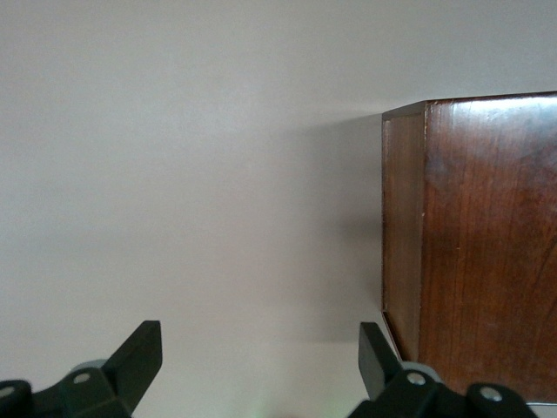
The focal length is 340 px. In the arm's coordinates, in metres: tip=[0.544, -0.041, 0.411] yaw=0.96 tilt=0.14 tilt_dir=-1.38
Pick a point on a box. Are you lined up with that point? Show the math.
Box: pixel (479, 235)
Going straight down, the gripper lands at: (298, 203)
Gap right in the image ≈ 0.197 m
Gap up in the image ≈ 0.000 m
Image right, in the arm's axes = (cos(yaw), sin(yaw)) = (cos(0.96), sin(0.96)) = (0.574, 0.819)
Image up, in the arm's axes = (-sin(yaw), cos(yaw)) = (-0.819, 0.574)
Move = gap right × image right + gap up × image up = 0.197 × (0.574, 0.819) + 0.000 × (-0.819, 0.574) = (0.113, 0.161) m
Target = tip + move = (0.544, -0.041) + (0.113, 0.161) = (0.657, 0.120) m
Length of the move = √(0.113² + 0.161²) = 0.197 m
Lined up (within 0.02 m)? 0.197 ≥ 0.02, so no
